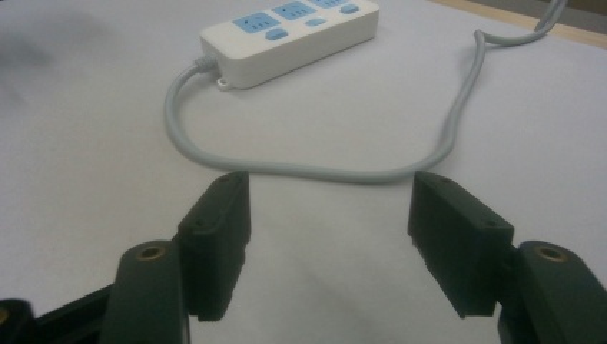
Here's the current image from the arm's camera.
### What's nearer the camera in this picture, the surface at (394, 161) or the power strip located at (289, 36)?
The surface at (394, 161)

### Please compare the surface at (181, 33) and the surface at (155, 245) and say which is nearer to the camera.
The surface at (155, 245)

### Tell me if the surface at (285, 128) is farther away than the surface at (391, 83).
No

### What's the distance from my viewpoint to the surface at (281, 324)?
142 millimetres

